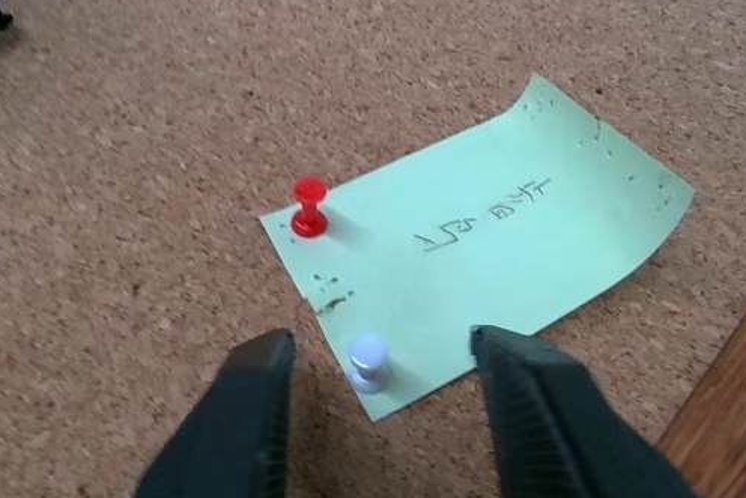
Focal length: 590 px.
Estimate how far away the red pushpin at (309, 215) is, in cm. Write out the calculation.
True size ≈ 1.3 cm
Edges: (309, 176), (309, 238)
Size in the image = 238 − 176 = 62 px
Depth = focal length × true size / size in the image = 590 × 1.3 / 62 = 12.4 cm
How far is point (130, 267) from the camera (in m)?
0.12
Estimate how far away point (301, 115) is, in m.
0.14
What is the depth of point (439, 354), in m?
0.11
